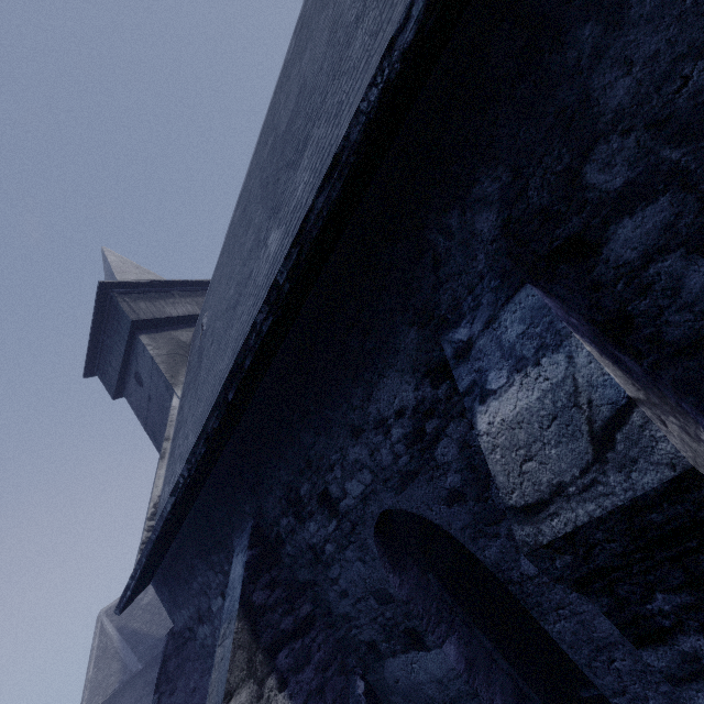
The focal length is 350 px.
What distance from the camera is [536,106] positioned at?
2002mm

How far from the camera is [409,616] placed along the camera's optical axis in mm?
3354

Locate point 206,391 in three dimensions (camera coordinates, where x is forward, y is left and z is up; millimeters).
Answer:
(6004, 2486, -666)

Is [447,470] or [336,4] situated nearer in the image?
[447,470]

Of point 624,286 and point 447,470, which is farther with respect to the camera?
point 447,470

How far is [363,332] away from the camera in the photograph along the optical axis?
9.86ft

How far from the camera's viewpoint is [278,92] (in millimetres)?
7285

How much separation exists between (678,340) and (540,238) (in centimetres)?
89

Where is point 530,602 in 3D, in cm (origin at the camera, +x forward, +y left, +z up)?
(262, -133, -186)

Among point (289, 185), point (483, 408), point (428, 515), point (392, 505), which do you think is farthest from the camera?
point (289, 185)

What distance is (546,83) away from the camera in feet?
6.42

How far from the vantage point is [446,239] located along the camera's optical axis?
2.45 m

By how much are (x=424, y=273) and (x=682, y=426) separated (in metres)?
1.68

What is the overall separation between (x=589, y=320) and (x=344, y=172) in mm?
1744

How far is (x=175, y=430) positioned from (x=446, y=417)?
837cm

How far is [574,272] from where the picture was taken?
2055mm

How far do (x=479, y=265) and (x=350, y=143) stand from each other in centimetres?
113

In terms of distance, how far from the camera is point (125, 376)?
40.1 ft

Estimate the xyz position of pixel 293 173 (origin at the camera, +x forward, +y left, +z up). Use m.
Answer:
(4.21, 0.70, 2.14)

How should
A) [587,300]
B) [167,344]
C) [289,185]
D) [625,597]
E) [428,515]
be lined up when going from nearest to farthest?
[625,597]
[587,300]
[428,515]
[289,185]
[167,344]

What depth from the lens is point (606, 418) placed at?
1.31 metres

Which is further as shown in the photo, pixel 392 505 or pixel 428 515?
pixel 392 505

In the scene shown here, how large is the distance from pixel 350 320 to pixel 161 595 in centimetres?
776
